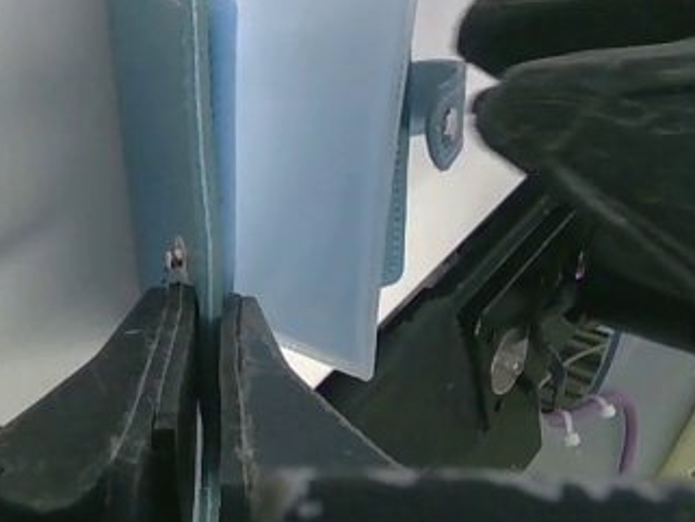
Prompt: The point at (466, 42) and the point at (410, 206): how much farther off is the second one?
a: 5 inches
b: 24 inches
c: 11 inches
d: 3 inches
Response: a

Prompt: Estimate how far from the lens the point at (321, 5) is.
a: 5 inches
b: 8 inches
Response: b

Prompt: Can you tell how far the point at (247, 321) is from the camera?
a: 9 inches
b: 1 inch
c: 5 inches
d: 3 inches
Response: c

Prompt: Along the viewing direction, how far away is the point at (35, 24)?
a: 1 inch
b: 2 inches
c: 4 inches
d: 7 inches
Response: d

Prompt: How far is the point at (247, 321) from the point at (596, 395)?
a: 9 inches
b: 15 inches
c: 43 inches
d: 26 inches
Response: b

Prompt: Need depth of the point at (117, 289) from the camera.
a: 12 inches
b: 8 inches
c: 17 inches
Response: b

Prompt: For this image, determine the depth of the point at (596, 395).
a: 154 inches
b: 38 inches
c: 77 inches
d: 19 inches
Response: d

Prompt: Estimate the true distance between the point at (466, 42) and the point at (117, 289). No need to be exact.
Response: 4 inches.

